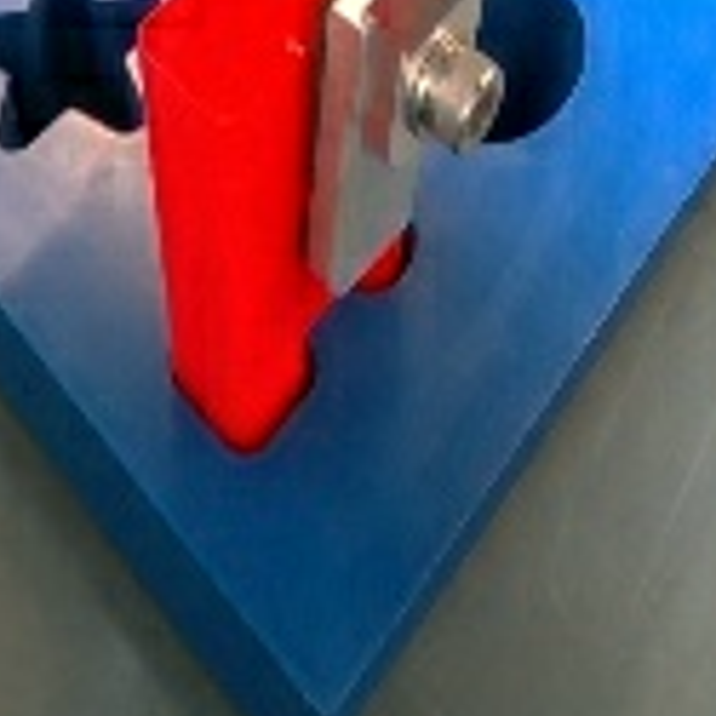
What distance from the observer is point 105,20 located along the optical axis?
20.1 centimetres

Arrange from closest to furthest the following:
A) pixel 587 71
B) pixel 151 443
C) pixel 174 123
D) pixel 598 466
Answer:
pixel 174 123, pixel 151 443, pixel 587 71, pixel 598 466

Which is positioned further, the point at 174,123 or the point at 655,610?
the point at 655,610

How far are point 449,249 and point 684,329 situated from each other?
0.091 metres

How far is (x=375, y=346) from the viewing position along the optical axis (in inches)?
6.76

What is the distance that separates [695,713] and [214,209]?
0.143 metres

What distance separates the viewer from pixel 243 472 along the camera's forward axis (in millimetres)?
159

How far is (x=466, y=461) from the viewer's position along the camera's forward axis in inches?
6.50

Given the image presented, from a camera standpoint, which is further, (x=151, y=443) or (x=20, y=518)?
(x=20, y=518)

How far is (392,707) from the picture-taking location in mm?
196

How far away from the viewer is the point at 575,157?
0.196 meters

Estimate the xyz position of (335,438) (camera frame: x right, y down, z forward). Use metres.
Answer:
(-0.005, 0.011, 0.164)

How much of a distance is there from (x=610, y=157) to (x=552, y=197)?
1.6cm

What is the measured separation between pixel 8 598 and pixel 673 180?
0.520ft

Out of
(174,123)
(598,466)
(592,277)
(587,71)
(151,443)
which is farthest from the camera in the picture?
(598,466)

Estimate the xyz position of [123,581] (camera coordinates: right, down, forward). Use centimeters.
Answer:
(-5.3, 3.8, 19.7)

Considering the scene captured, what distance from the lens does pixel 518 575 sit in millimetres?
211

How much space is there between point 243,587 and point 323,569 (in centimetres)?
1.4

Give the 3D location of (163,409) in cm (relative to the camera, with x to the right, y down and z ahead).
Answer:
(-3.6, 0.7, 16.1)

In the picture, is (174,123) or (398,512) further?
(398,512)

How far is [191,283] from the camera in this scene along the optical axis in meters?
0.138

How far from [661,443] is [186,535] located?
5.09 inches

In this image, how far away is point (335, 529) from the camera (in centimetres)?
15.7
